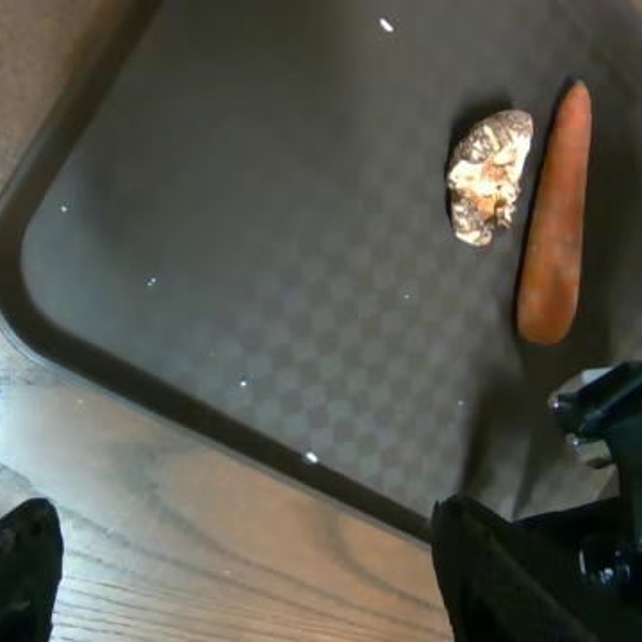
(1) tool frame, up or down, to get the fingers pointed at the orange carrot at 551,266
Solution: down
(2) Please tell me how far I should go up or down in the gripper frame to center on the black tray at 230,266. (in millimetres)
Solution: down 23
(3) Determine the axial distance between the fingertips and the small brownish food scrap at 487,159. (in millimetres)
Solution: 217
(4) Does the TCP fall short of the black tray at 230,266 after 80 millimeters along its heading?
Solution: Yes
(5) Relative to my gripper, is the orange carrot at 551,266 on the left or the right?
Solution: right
